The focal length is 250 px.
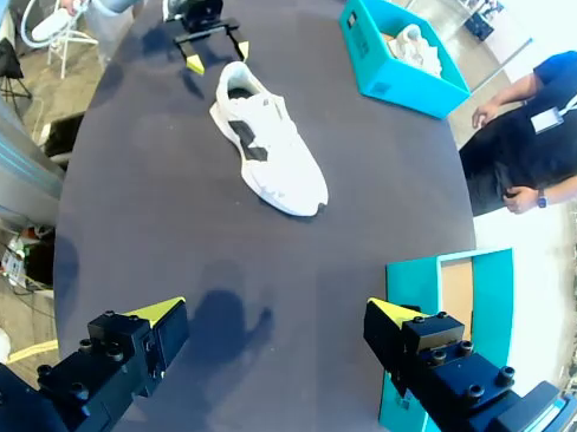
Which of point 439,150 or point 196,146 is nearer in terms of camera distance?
point 196,146

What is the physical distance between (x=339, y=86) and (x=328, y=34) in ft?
0.755

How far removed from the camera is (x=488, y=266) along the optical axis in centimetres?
46.4

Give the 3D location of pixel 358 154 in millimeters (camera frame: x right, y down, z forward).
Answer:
(150, -131, 501)

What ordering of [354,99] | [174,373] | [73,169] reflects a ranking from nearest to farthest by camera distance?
[174,373] < [73,169] < [354,99]

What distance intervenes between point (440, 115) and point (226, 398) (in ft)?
2.845

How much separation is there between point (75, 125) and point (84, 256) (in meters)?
0.848

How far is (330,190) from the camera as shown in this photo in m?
0.465

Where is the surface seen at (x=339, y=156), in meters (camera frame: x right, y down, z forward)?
(0.105, -0.121, 0.487)

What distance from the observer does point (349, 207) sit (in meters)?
0.467

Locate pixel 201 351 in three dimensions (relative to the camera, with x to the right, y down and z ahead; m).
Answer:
(-0.140, 0.223, 0.347)

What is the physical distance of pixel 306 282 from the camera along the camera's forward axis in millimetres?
415

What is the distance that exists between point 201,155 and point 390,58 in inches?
17.27

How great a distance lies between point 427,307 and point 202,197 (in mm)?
414

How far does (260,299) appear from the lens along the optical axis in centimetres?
39.1

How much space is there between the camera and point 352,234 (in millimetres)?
455

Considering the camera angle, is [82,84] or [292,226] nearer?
[292,226]

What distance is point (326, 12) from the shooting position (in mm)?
631

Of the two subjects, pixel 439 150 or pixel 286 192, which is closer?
pixel 286 192

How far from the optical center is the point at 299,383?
36.9 centimetres

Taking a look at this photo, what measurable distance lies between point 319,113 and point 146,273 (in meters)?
0.462

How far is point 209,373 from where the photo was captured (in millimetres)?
340

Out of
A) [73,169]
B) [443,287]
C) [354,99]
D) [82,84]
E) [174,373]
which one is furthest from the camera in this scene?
[82,84]
